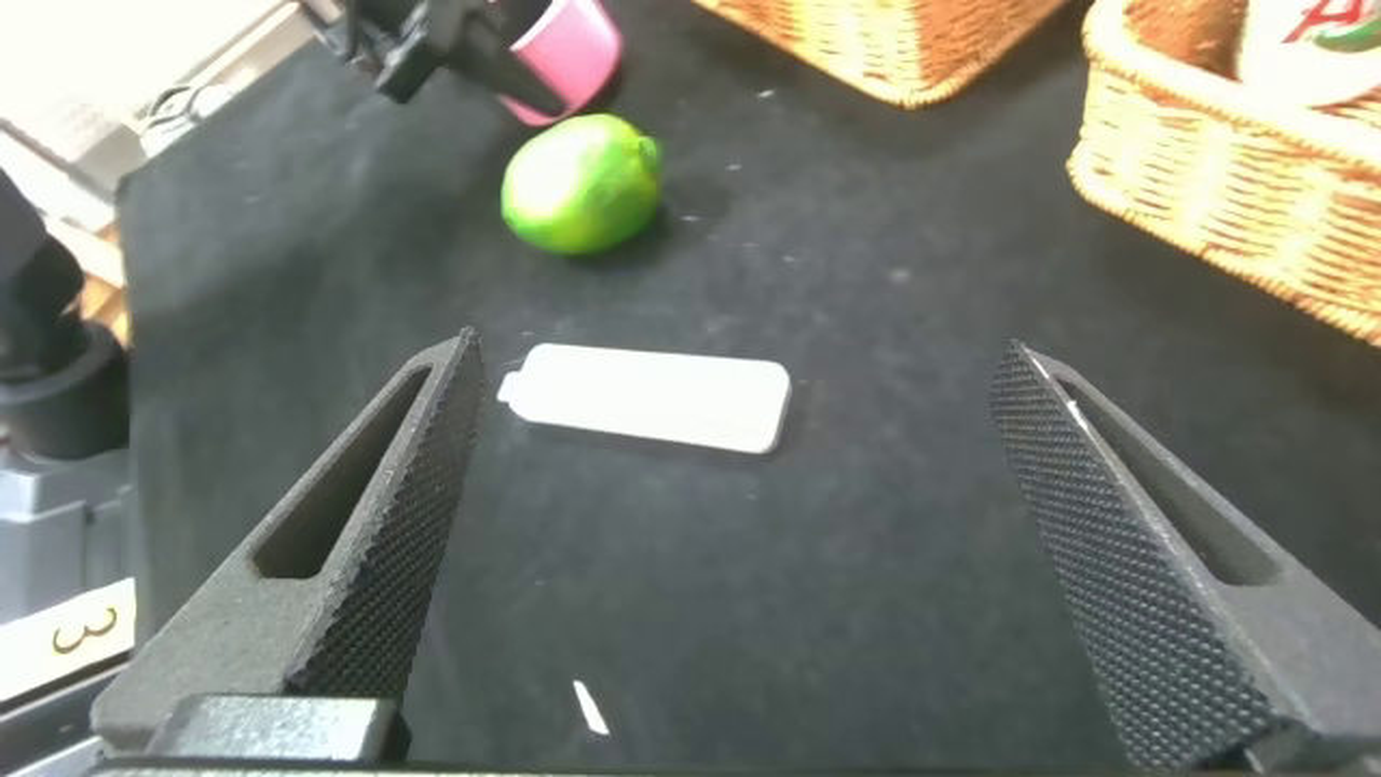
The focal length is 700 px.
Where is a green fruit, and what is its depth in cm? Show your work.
Position in the image: (583, 180)
Endpoints: (503, 184), (659, 184)
Span in pixels = 659 - 503 = 156 px
Physical span ≈ 7.6 cm
Distance = focal length * physical span / span in pixels = 700 * 7.6 / 156 = 34.1 cm
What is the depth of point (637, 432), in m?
0.299
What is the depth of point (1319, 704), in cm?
6.3
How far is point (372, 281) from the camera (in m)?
0.433
